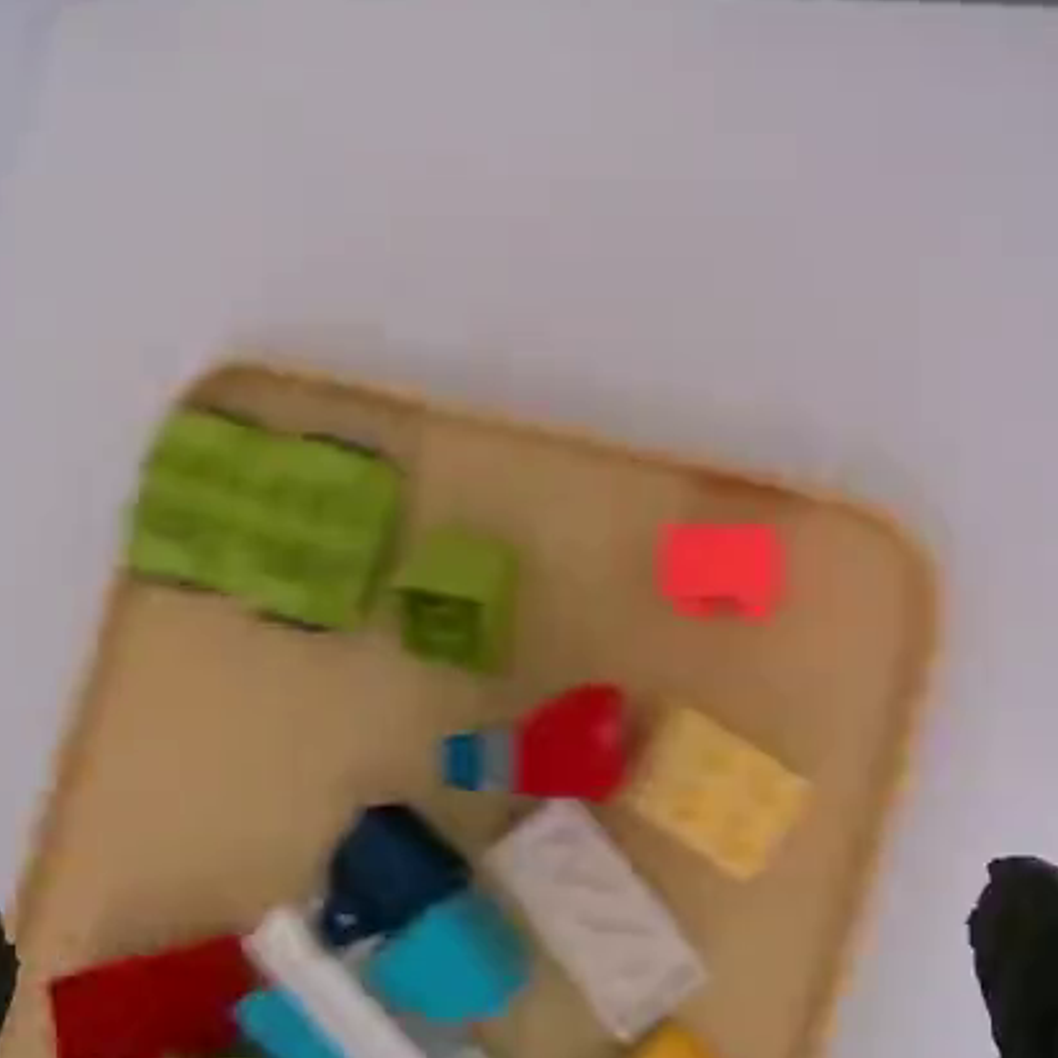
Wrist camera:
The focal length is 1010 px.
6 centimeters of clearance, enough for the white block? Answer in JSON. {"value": true}
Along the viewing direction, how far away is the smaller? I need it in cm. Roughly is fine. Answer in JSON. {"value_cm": 30}
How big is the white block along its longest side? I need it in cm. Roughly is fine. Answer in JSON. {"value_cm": 7}
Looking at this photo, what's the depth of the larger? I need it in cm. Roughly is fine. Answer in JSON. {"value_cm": 33}
